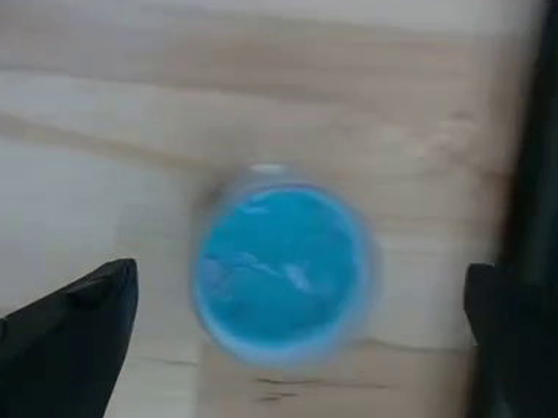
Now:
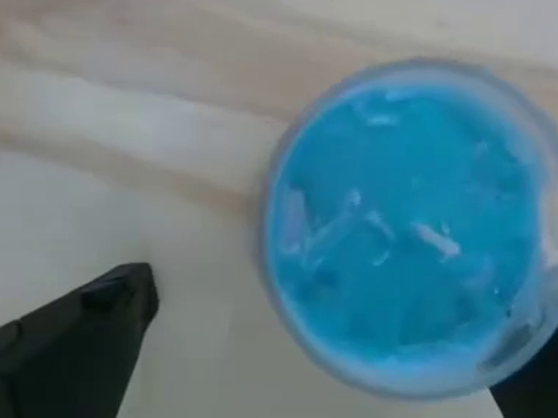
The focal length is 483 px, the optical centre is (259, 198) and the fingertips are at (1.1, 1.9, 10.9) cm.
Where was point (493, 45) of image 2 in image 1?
[297, 11]
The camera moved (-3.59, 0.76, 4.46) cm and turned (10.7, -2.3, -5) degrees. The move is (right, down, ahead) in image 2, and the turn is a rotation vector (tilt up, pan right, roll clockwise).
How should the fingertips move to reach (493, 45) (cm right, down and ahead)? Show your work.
Same point in image 1: (297, 11)
Lens distortion: small
Corrected for the turn = (297, 11) rotated by (-10.7, 2.3, 5) degrees = (326, 113)
Parallax in x = 326 − 493 = -167 px
Pixels from centre = 326 − 259 = 67 px
Depth = (focal length × move right − pixels from centre × move ahead) / parallax = (483 × (-3.59) − 67 × 4.46) / (-167) = (-1733.97 − 298.82) / (-167) = -2032.79 / (-167) = 12.2 cm
Right of the camera = (x − centre x) × depth / focal length = (493 − 259) × 12.2 / 483 = 5.9 cm
Down from the camera = (y − centre y) × depth / focal length = (45 − 198) × 12.2 / 483 = -3.9 cm
From the fingertips = (right, down, depth) − fingertips = (5.9, -3.9, 12.2) − (1.1, 1.9, 10.9) = (4.8, -5.8, 1.3) cm
Would closing now pinch that exact spot? no
